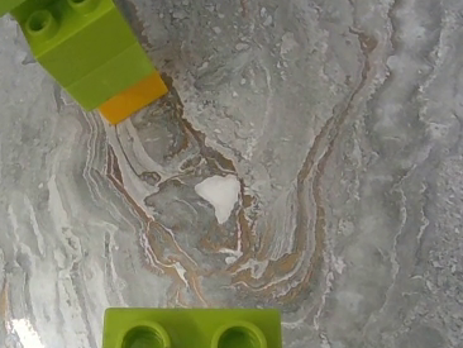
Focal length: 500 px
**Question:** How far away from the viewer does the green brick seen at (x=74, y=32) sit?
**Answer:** The distance from the camera to the green brick seen at (x=74, y=32) comes out to 149 mm.

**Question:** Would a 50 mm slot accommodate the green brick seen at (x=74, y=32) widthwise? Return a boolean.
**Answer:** true

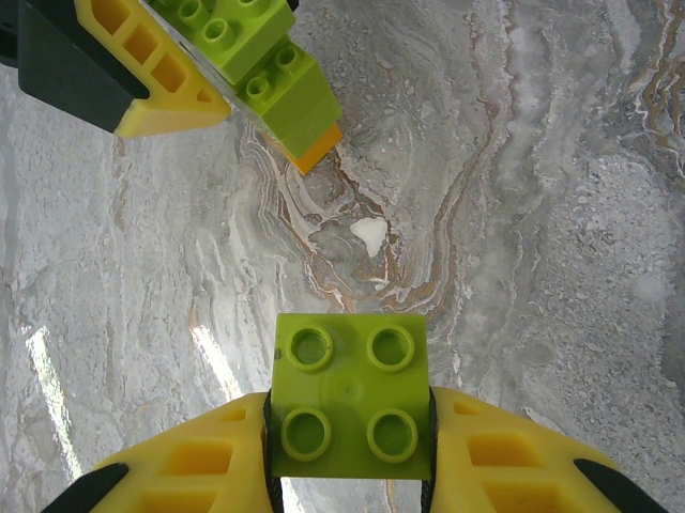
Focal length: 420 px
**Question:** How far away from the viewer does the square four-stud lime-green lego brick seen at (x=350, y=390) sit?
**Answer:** The distance from the camera to the square four-stud lime-green lego brick seen at (x=350, y=390) comes out to 82 mm.

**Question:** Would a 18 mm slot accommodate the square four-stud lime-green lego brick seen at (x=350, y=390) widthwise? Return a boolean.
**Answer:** false

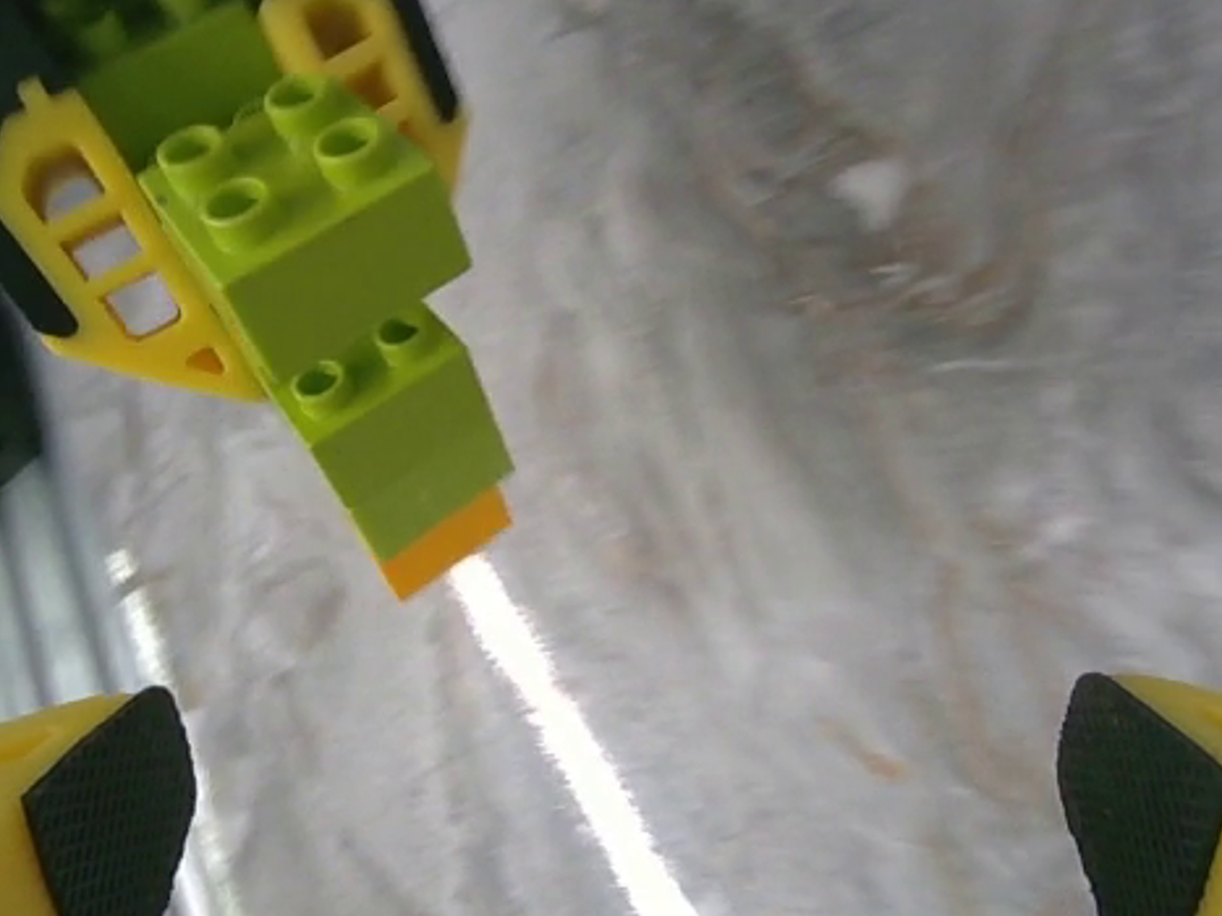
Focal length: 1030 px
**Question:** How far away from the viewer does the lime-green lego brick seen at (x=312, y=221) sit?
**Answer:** The distance from the camera to the lime-green lego brick seen at (x=312, y=221) comes out to 129 mm.

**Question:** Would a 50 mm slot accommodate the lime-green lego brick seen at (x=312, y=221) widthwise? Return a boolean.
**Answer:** true

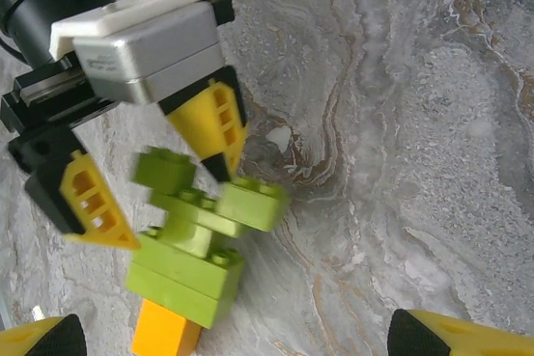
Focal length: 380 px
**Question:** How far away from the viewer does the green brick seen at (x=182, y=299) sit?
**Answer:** The distance from the camera to the green brick seen at (x=182, y=299) comes out to 224 mm.

